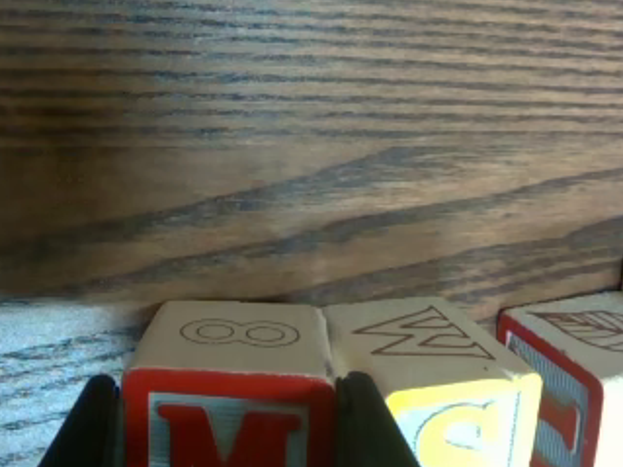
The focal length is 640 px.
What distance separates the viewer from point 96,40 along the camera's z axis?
98 mm

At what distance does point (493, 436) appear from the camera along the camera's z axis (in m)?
0.112

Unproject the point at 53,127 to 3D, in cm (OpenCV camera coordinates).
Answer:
(-4.3, -1.7, 10.0)

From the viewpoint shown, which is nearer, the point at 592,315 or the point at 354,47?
the point at 354,47

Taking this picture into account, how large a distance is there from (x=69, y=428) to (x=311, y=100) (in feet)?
0.224

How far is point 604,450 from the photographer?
125 millimetres

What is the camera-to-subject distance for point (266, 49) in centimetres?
10.8

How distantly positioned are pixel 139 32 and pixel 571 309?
0.106 metres

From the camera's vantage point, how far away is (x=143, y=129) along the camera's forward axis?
0.105 meters

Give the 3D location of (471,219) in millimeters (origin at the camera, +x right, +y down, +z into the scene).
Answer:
(32, -3, 135)

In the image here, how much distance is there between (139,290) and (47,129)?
3.4 cm

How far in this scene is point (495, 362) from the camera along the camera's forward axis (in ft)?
0.375

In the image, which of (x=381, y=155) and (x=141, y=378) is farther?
(x=381, y=155)

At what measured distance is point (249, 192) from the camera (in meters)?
0.116

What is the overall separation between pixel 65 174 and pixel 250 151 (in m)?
0.033

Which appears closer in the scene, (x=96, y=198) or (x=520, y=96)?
(x=96, y=198)

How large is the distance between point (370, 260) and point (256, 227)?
2.5 cm

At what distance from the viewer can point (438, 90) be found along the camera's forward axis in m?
0.123

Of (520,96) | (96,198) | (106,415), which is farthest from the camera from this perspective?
(520,96)

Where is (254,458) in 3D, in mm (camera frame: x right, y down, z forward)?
(-6, 24, 70)

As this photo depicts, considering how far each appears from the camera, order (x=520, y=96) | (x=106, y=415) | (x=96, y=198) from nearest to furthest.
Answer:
(x=106, y=415) < (x=96, y=198) < (x=520, y=96)

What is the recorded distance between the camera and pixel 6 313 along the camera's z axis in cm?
10.7
